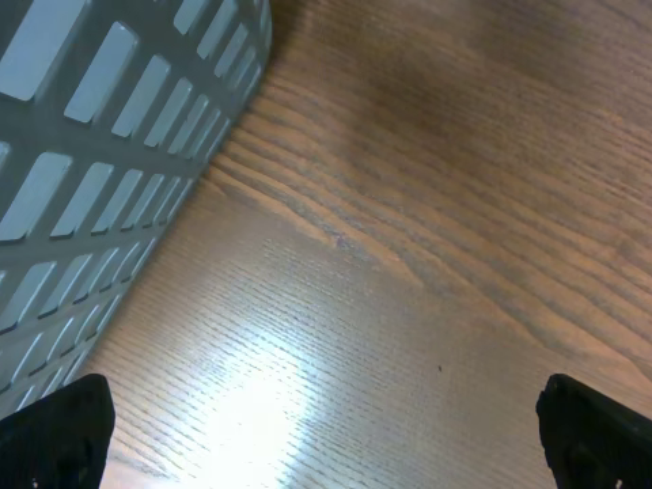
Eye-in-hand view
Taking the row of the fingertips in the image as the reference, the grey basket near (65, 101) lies above it.
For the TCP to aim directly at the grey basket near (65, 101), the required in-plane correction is 0.060 m to the left and 0.057 m up.
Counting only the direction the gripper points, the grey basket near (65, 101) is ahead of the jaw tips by 0.038 m.
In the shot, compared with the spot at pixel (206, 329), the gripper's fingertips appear lower.
